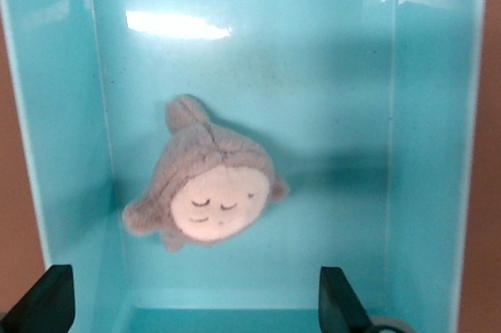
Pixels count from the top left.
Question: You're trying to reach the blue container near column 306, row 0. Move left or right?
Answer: right

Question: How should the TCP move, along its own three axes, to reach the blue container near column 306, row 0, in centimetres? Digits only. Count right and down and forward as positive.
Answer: +7.0, -14.5, +14.6

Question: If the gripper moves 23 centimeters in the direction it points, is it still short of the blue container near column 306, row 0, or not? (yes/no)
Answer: No

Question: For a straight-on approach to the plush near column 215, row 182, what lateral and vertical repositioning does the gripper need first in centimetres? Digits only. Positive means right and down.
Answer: +0.6, -2.3

